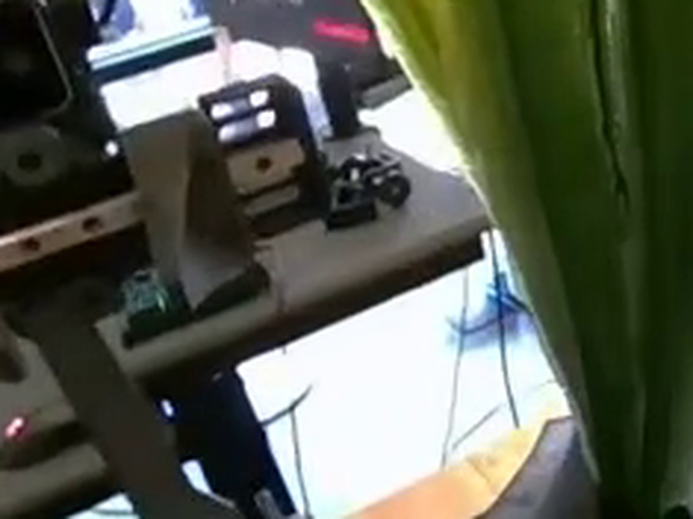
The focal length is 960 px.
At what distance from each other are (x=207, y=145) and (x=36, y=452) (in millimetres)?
787

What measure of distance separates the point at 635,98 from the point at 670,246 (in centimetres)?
1.2

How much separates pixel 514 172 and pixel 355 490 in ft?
8.016

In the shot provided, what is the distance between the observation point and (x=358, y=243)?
1.120 m

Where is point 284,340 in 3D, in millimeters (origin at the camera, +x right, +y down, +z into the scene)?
(-59, 86, 1042)

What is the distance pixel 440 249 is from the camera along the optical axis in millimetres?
1079

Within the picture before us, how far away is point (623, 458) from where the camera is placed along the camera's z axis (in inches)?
3.24

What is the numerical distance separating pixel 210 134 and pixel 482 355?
2.582 metres

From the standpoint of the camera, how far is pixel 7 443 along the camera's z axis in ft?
3.504

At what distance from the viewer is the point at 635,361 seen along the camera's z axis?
0.078 meters

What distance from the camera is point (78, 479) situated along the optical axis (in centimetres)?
100.3

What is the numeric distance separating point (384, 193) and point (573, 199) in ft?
3.676

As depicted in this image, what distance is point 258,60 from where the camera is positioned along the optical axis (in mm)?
1333

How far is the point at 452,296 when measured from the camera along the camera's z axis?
3.275m

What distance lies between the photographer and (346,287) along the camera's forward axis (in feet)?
3.438

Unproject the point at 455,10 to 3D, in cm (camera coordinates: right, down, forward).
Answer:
(0.8, -1.9, 7.3)

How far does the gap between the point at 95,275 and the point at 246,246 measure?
51 millimetres

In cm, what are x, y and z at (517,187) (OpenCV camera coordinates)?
(1.4, -0.6, 7.6)
